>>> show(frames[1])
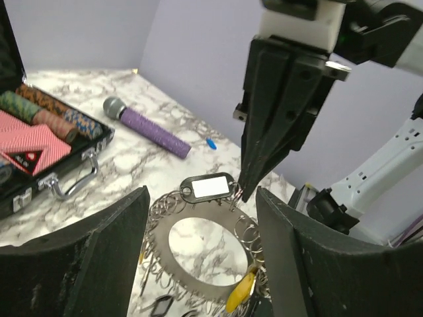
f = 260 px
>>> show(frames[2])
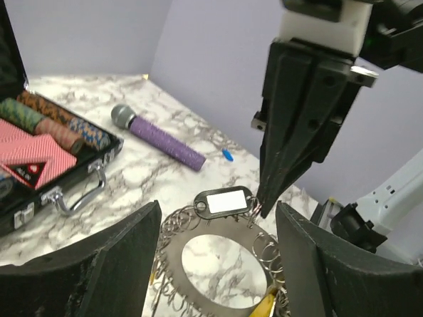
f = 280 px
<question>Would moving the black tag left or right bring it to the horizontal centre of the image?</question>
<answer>right</answer>
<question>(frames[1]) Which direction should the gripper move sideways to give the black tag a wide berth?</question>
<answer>right</answer>
